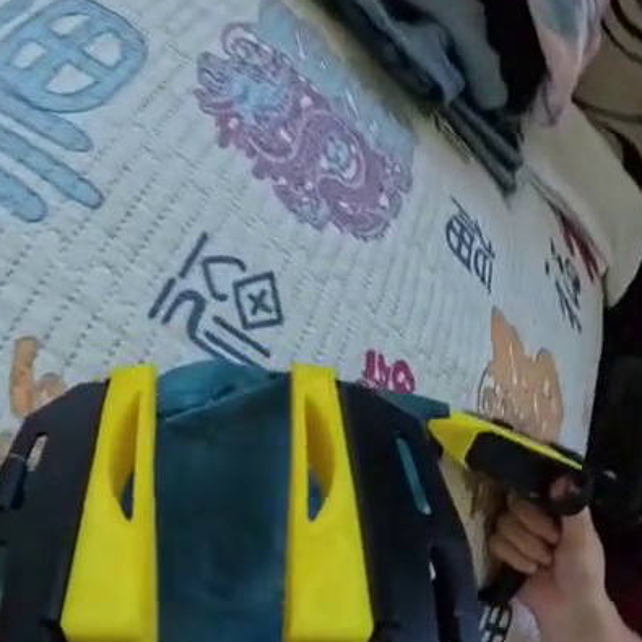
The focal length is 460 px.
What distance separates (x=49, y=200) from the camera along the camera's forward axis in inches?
7.94

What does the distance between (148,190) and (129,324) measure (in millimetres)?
78

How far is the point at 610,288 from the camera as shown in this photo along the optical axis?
30.55 inches

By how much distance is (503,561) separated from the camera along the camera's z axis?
36.0cm

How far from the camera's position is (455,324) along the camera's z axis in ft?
1.294

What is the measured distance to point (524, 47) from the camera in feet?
1.421

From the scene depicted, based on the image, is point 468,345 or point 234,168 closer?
point 234,168

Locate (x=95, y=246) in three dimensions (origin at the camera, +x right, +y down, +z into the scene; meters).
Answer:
(-0.115, -0.040, 0.214)

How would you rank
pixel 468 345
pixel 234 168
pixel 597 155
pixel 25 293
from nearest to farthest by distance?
pixel 25 293, pixel 234 168, pixel 468 345, pixel 597 155

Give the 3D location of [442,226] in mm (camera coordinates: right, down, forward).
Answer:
(114, -87, 417)

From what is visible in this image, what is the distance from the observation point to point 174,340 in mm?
231

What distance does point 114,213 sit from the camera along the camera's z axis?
0.733 ft

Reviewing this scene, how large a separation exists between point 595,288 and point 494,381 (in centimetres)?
43.9

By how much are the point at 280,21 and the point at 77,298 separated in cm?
30.2

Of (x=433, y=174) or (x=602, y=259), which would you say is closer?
(x=433, y=174)

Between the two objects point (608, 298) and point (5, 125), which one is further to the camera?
point (608, 298)

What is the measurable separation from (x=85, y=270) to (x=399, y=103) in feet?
1.159

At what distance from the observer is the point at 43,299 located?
191 millimetres

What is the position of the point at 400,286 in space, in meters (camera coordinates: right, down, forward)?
(0.062, -0.026, 0.356)

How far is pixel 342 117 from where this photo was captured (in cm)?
36.2

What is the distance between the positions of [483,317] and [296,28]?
312 mm

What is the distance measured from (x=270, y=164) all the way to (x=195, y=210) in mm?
72

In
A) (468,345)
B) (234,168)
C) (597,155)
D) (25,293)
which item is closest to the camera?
(25,293)
